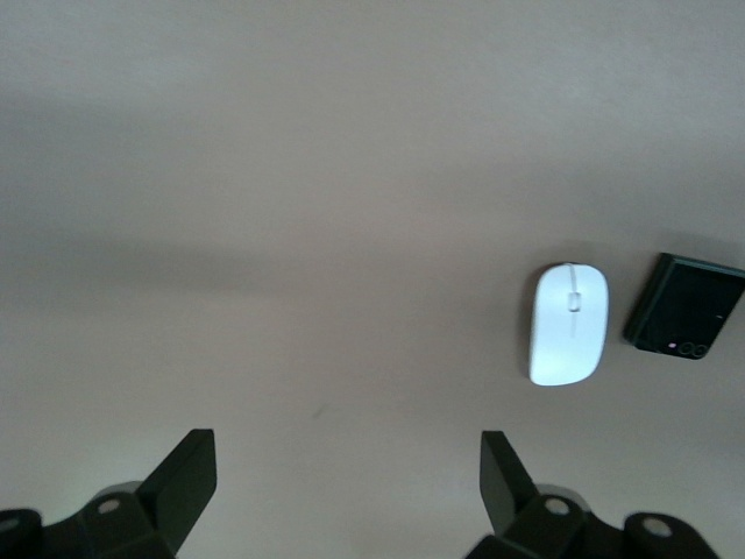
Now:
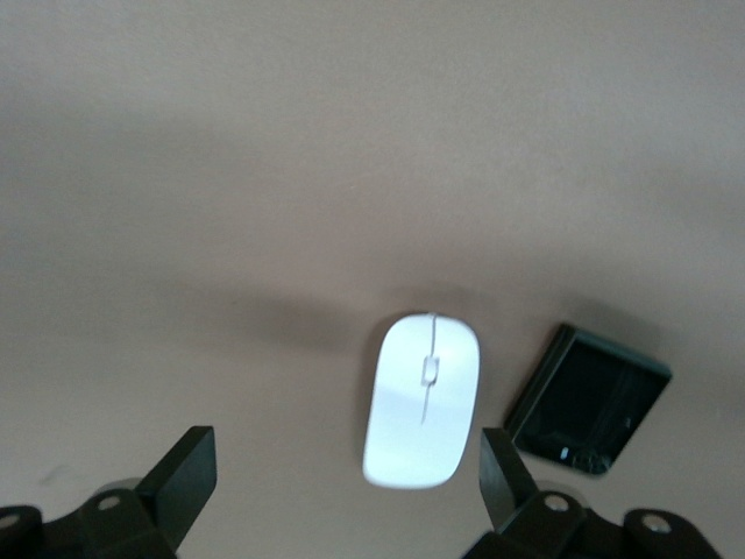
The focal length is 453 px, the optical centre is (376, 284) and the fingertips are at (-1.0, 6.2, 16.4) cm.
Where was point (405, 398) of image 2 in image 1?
[557, 323]
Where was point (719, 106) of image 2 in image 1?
out of view
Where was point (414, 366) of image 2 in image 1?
[562, 300]
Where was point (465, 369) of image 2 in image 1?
[597, 298]
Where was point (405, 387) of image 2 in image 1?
[557, 315]
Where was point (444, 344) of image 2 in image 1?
[581, 283]
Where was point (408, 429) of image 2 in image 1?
[561, 344]
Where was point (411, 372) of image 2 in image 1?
[560, 305]
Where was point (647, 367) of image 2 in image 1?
[731, 274]
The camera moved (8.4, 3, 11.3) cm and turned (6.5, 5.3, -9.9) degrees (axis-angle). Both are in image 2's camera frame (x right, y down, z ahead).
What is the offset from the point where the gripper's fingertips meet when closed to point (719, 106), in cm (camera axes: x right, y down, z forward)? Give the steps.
In image 1: out of view, so can't triangulate
Depth ≈ 23.5 cm
Right of the camera ≈ 18.0 cm
Down from the camera ≈ -9.3 cm
Offset = (right, down, depth) − fingertips = (18.0, -9.3, 23.5) − (-1.0, 6.2, 16.4) = (19.0, -15.5, 7.1) cm
Between the fingers? no
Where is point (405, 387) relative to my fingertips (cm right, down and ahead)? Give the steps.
In image 1: (557, 315)
Lens distortion: small
With the camera's turn undone = (557, 315) rotated by (-6.5, -5.3, 9.9) degrees = (501, 392)
Parallax in x = 501 − 405 = 96 px
Pixels from centre = 501 − 376 = 125 px
Depth = (focal length × move right − pixels from centre × move ahead) / parallax = (453 × 8.4 − 125 × 11.3) / 96 = (3805.2 − 1412.5) / 96 = 2392.7 / 96 = 24.9 cm
Right of the camera = (x − centre x) × depth / focal length = (405 − 376) × 24.9 / 453 = 1.6 cm
Down from the camera = (y − centre y) × depth / focal length = (387 − 284) × 24.9 / 453 = 5.7 cm
Offset = (right, down, depth) − fingertips = (1.6, 5.7, 24.9) − (-1.0, 6.2, 16.4) = (2.6, -0.5, 8.5) cm
Between the fingers? no
